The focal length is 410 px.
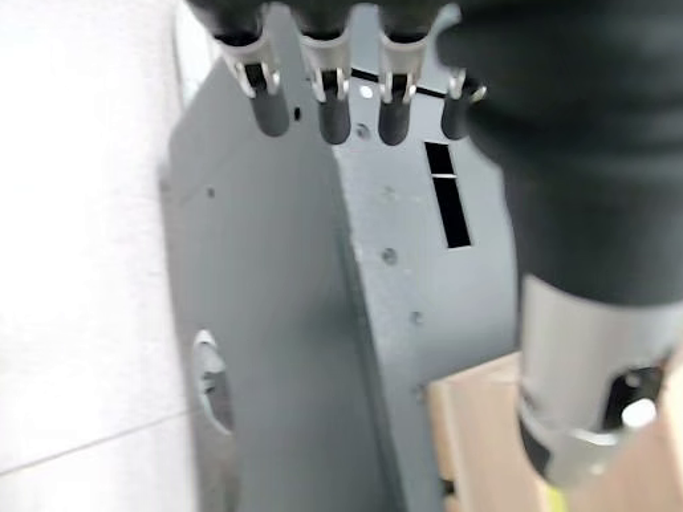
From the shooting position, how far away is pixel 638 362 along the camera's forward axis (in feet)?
0.214

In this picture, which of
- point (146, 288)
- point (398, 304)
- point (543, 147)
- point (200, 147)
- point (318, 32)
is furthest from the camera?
point (146, 288)

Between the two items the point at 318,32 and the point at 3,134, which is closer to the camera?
the point at 318,32

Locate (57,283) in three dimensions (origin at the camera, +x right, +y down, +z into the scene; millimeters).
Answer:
(-361, 36, 576)

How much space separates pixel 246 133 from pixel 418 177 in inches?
7.11

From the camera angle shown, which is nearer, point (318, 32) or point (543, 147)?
point (543, 147)

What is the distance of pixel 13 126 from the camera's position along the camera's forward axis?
60.5 centimetres

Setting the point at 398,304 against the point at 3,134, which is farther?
the point at 3,134

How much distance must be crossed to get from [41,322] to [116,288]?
0.090 meters

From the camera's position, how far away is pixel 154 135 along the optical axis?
70.7 centimetres

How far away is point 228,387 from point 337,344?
228 millimetres

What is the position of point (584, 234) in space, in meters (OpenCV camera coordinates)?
(0.035, -0.003, 0.057)

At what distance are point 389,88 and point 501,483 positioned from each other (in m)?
0.214

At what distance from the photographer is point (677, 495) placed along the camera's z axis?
0.525ft

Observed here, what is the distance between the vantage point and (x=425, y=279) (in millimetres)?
312

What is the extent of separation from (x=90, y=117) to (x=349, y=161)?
531 mm

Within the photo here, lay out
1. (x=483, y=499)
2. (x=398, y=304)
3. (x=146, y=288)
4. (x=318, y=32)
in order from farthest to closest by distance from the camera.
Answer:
(x=146, y=288) > (x=398, y=304) > (x=483, y=499) > (x=318, y=32)

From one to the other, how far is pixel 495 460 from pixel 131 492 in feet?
1.668

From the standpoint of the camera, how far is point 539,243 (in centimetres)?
6.3

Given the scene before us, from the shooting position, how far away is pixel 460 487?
0.804 ft

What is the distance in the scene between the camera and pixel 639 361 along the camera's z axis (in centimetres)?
6.5

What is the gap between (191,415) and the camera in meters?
0.610

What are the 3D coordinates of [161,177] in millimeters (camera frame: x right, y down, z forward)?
(-279, -122, 692)
